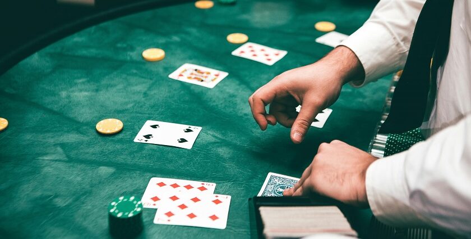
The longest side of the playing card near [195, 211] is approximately 82 mm.
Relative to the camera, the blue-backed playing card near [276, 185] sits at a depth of 788 mm.
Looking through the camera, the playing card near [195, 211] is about 747 mm away.
